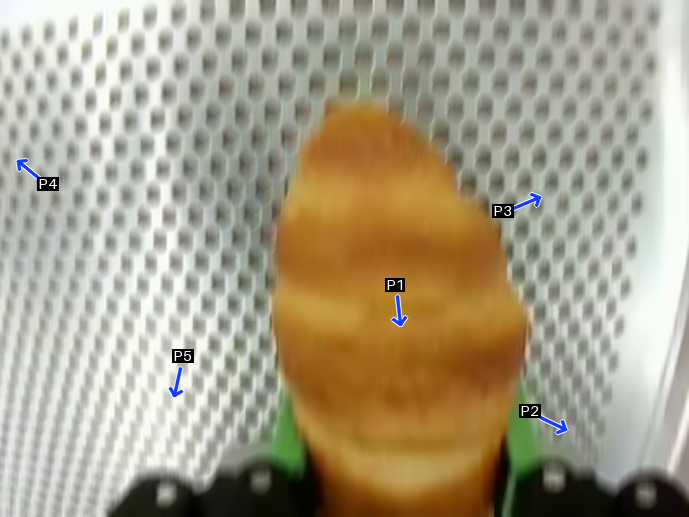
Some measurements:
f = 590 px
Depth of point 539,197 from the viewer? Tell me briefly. Somewhere near 16.3 cm.
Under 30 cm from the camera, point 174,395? Yes
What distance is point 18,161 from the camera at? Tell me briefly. 16.3 cm or so.
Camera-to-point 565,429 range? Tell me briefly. About 19.4 cm.
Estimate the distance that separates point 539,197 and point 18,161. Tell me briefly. Roughly 15.8 cm in a straight line.
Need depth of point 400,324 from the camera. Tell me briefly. Maybe 10.6 cm.
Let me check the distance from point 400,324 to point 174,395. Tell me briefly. 11.4 cm
